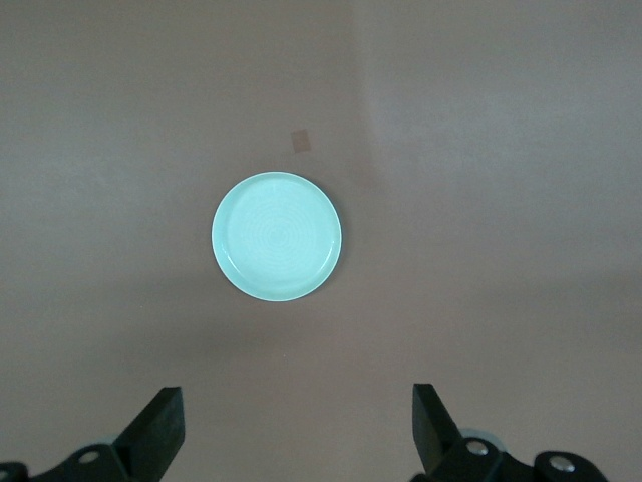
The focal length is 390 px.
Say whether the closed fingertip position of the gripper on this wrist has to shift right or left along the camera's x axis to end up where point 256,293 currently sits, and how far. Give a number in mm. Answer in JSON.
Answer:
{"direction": "left", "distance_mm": 89}

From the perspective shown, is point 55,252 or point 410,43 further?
point 55,252

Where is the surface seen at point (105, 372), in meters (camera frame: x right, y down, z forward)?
(-0.339, 0.197, 0.599)

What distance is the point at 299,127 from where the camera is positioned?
1.801ft

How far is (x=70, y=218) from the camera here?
57.2cm

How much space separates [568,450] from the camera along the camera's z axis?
0.594 metres

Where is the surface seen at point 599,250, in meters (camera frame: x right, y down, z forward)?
(0.397, 0.007, 0.556)

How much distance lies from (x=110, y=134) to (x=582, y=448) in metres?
0.849

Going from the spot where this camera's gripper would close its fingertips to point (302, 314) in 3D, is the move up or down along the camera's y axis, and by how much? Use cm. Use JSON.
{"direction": "down", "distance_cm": 4.1}

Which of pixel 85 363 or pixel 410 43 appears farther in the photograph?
pixel 85 363

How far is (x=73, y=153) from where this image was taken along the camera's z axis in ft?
1.841

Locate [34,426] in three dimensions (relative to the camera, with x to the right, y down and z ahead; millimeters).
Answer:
(-459, 287, 612)

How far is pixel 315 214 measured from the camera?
0.559 meters

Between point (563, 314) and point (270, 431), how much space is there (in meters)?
0.476

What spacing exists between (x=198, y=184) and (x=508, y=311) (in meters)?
0.491

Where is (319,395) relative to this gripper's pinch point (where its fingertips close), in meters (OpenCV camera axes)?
(0.003, 0.167, 0.430)

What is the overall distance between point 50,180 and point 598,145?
78.8 centimetres

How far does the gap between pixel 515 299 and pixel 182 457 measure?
56.9cm

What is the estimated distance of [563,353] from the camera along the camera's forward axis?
57.6 centimetres

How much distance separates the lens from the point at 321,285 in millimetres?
574

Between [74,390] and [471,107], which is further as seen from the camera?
[74,390]

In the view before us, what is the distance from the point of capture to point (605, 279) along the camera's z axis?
22.08 inches

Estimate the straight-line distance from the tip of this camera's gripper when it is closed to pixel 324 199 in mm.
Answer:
408

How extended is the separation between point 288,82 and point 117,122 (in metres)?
0.252

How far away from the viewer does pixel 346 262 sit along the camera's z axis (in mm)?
570
